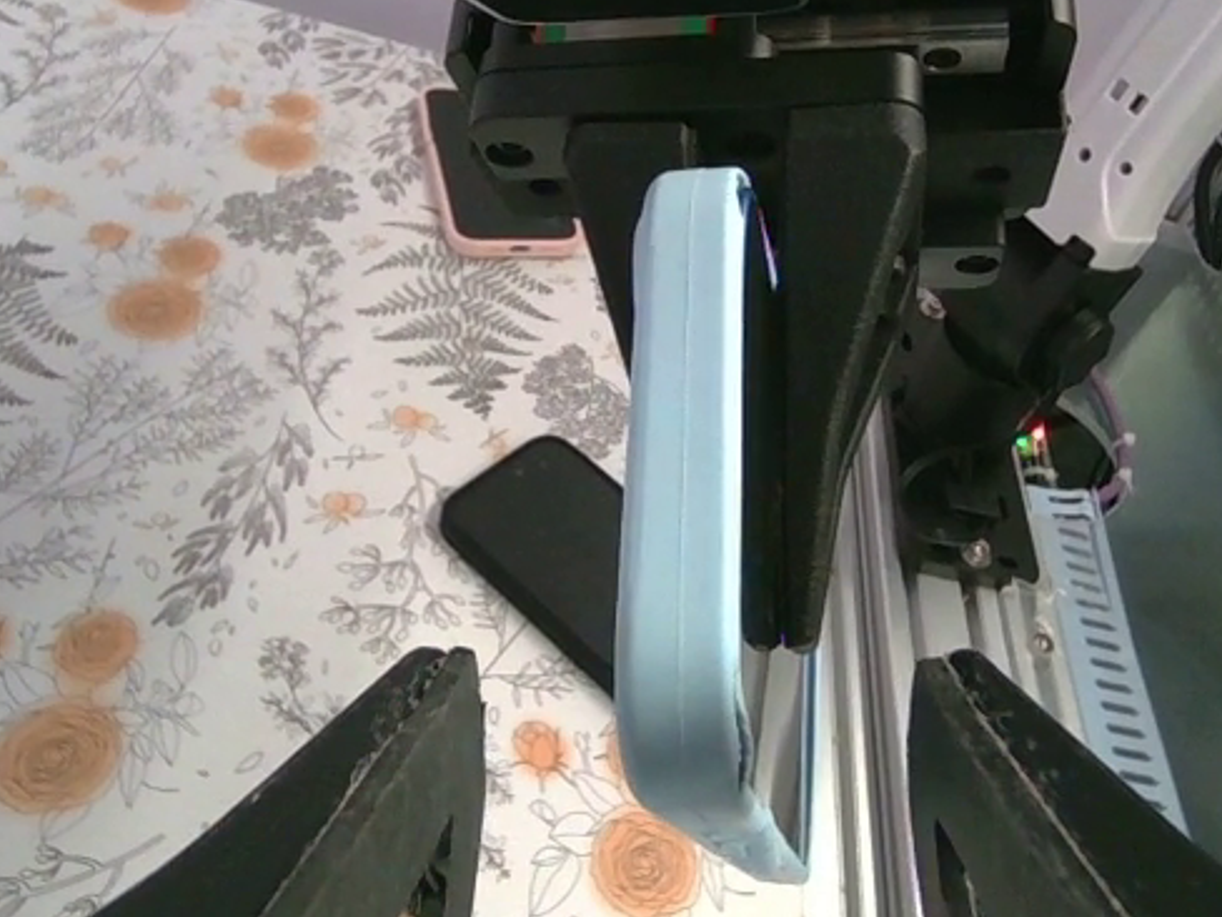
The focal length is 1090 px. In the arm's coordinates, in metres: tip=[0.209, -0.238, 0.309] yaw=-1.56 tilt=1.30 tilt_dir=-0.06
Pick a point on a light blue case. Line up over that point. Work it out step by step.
Light blue case: pixel (679, 564)
Where the gripper would land: (679, 752)
Offset right in the picture ~ -0.002 m
Offset up in the picture ~ 0.016 m
Picture right, in the arm's axes = (cos(yaw), sin(yaw)) = (cos(-1.56), sin(-1.56)) = (0.011, -1.000)
Picture up, in the arm's axes = (-sin(yaw), cos(yaw)) = (1.000, 0.011)
Move = offset right * picture right + offset up * picture up = -0.002 * (0.011, -1.000) + 0.016 * (1.000, 0.011) = (0.016, 0.002) m
Target = tip + move = (0.209, -0.238) + (0.016, 0.002) = (0.225, -0.236) m
Length of the move = sqrt(0.016**2 + 0.002**2) = 0.016 m
Lined up to begin with (within 0.02 m)? 0.016 < 0.02, so yes
